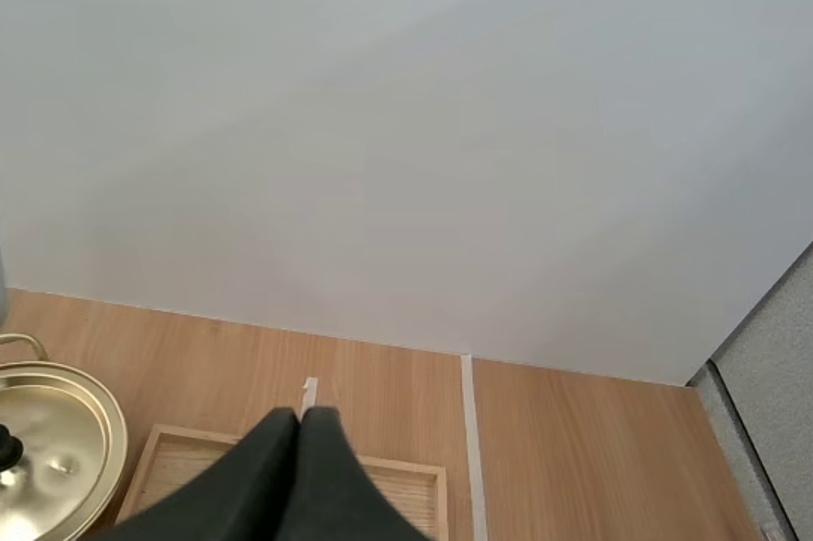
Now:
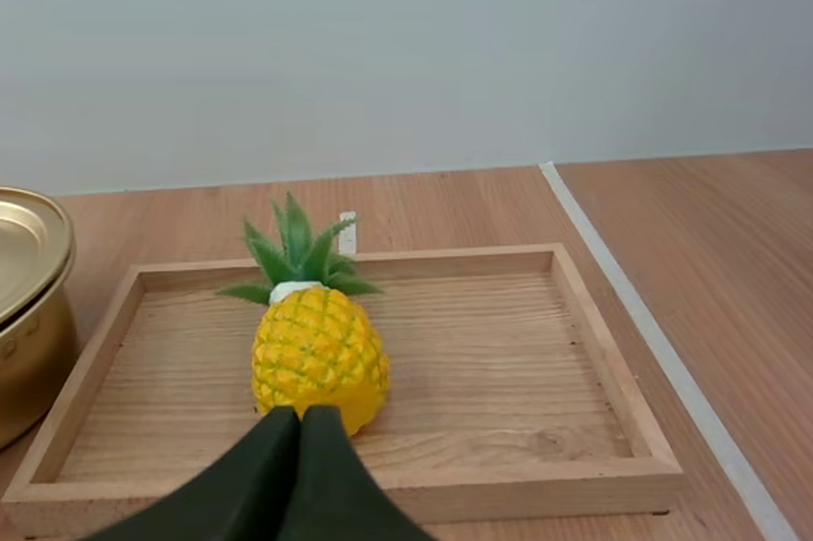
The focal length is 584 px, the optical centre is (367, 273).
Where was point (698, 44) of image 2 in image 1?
[588, 313]
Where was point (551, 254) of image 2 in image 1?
[435, 476]
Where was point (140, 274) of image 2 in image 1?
[160, 434]
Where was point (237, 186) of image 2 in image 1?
[234, 324]
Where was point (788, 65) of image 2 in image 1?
[647, 336]
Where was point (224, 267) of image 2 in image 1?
[219, 440]
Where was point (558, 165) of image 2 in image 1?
[474, 359]
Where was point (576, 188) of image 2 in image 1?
[479, 388]
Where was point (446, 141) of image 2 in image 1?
[396, 329]
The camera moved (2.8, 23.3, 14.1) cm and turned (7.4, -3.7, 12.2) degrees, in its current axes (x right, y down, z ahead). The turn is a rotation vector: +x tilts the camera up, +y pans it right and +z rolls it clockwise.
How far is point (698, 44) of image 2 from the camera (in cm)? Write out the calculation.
In image 1: (588, 313)
Lens distortion: small
Without the rotation = (588, 313) rotated by (-7.4, 3.7, -12.2) degrees = (647, 337)
Shift in y = 337 - 44 = 293 px
Pixels from centre = 337 - 273 = 64 px
Depth = (focal length * move down - pixels from centre * move ahead) / shift = (584 * 23.3 - 64 * 14.1) / 293 = (13607.2 - 902.4) / 293 = 12704.8 / 293 = 43.4 cm
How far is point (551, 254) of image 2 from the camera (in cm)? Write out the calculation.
In image 1: (435, 476)
Lens distortion: small
Without the rotation = (435, 476) rotated by (-7.4, 3.7, -12.2) degrees = (531, 543)
Shift in y = 543 - 254 = 289 px
Pixels from centre = 543 - 273 = 270 px
Depth = (focal length * move down - pixels from centre * move ahead) / shift = (584 * 23.3 - 270 * 14.1) / 289 = (13607.2 - 3807) / 289 = 9800.2 / 289 = 33.9 cm
